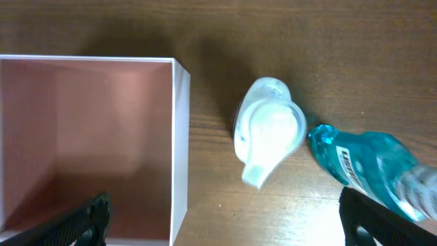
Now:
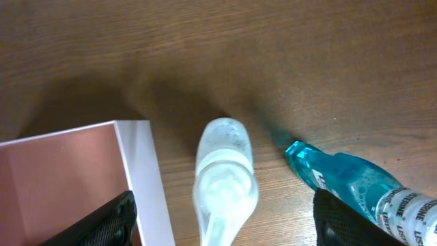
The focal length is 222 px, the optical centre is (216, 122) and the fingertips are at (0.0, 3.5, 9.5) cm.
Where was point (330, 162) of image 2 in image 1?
[359, 138]
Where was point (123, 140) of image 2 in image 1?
[175, 79]
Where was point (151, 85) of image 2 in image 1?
[199, 42]
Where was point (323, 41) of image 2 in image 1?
[371, 37]
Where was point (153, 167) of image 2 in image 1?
[186, 117]
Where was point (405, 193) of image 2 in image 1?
[428, 167]
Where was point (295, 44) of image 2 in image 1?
[343, 34]
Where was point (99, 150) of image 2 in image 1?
[139, 91]
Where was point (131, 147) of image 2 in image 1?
[178, 89]
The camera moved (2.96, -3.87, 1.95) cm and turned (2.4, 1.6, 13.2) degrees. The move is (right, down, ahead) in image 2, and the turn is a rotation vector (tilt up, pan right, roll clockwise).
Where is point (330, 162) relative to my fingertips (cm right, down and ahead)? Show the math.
Same point in image 1: (359, 138)
Lens distortion: small
Without the rotation = (359, 138) rotated by (-2.4, -1.6, -13.2) degrees = (351, 115)
Parallax in y = 115 − 162 = -47 px
Pixels from centre = 115 − 122 = -7 px
Depth = (focal length × move down − pixels from centre × move ahead) ÷ parallax = (222 × (-3.87) − (-7) × 1.95) ÷ (-47) = (-859.14 − (-13.65)) ÷ (-47) = -845.49 ÷ (-47) = 18.0 cm
Right of the camera = (x − centre x) × depth ÷ focal length = (330 − 216) × 18.0 ÷ 222 = 9.2 cm
Down from the camera = (y − centre y) × depth ÷ focal length = (162 − 122) × 18.0 ÷ 222 = 3.2 cm
From the fingertips = (right, down, depth) − fingertips = (9.2, 3.2, 18.0) − (0.0, 3.5, 9.5) = (9.2, -0.3, 8.5) cm
Between the fingers? no
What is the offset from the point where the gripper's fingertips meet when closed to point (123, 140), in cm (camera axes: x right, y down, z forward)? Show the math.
Same point in image 1: (175, 79)
Lens distortion: small
Without the rotation = (175, 79) rotated by (-2.4, -1.6, -13.2) degrees = (161, 99)
Parallax in y = 99 − 140 = -41 px
Pixels from centre = 99 − 122 = -23 px
Depth = (focal length × move down − pixels from centre × move ahead) ÷ parallax = (222 × (-3.87) − (-23) × 1.95) ÷ (-41) = (-859.14 − (-44.85)) ÷ (-41) = -814.29 ÷ (-41) = 19.9 cm
Right of the camera = (x − centre x) × depth ÷ focal length = (123 − 216) × 19.9 ÷ 222 = -8.3 cm
Down from the camera = (y − centre y) × depth ÷ focal length = (140 − 122) × 19.9 ÷ 222 = 1.6 cm
From the fingertips = (right, down, depth) − fingertips = (-8.3, 1.6, 19.9) − (0.0, 3.5, 9.5) = (-8.3, -1.9, 10.4) cm
Between the fingers? no
